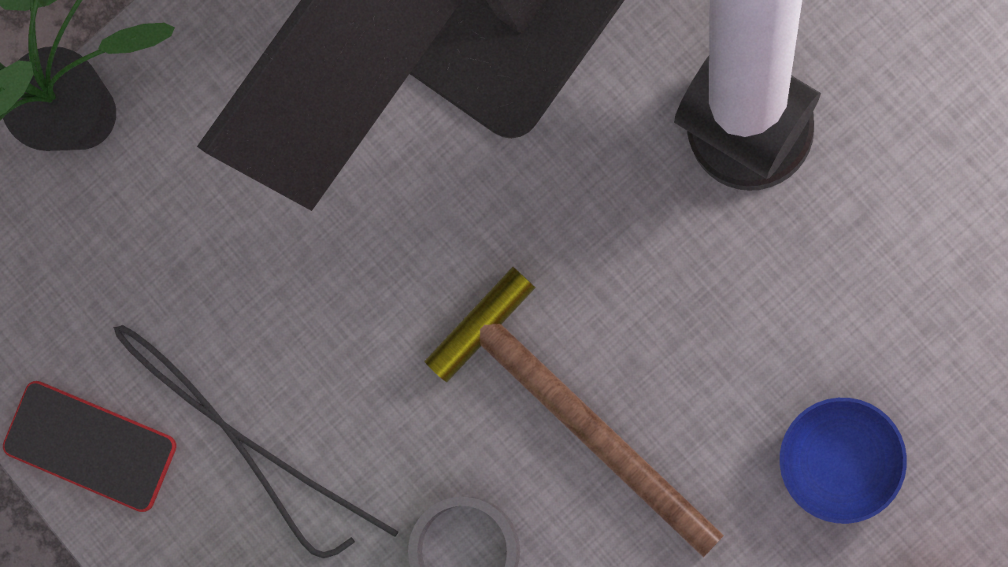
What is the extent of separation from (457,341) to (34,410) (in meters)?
0.380

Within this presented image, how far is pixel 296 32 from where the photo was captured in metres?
1.473

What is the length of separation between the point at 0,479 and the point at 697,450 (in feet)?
3.727

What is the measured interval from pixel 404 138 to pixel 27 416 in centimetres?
40.7

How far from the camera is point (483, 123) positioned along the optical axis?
1889 millimetres

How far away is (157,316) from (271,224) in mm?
128

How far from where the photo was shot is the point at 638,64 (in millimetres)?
1885

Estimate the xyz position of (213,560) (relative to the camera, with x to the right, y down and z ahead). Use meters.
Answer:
(-0.249, 0.238, 1.897)

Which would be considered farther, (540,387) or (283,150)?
(540,387)

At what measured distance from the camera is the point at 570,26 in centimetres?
188.6

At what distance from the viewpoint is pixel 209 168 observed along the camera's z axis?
1.929 metres

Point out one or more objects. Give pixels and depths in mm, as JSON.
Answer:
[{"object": "hammer", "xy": [565, 405], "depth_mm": 1841}]

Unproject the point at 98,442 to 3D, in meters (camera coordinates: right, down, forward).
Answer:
(-0.351, 0.137, 1.912)

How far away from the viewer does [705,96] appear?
1730 millimetres

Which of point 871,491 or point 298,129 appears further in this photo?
point 871,491

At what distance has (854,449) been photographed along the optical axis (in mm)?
1825

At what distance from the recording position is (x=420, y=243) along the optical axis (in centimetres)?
189.7
